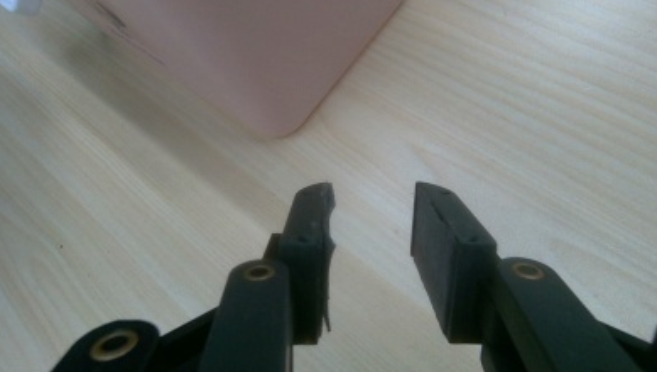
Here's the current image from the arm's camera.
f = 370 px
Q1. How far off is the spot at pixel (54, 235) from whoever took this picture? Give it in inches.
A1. 9.3 in

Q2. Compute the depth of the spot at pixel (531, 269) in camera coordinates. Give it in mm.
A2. 69 mm

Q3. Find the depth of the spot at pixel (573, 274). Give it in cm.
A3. 17.0 cm

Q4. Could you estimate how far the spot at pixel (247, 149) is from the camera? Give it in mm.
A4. 228 mm

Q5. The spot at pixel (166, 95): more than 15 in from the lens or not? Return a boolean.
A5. false

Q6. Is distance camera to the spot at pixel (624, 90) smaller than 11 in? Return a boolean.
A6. true

